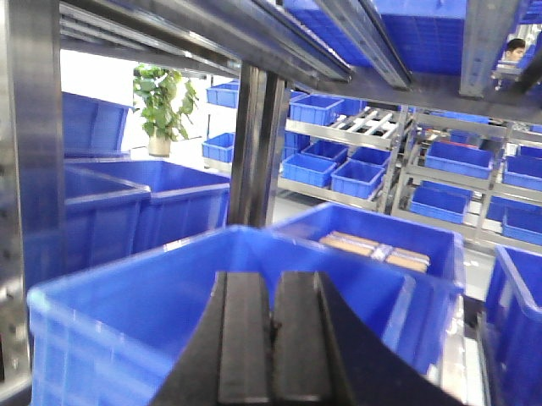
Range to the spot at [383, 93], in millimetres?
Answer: Estimated at 1001 mm.
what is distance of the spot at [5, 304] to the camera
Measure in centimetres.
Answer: About 48.5 cm from the camera.
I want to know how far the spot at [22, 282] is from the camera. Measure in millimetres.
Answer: Somewhere near 465 mm.
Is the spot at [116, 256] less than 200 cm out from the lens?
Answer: yes
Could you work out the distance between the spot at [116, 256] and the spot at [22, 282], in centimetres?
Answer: Somewhere around 34.2 cm.
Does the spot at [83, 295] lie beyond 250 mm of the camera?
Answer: yes
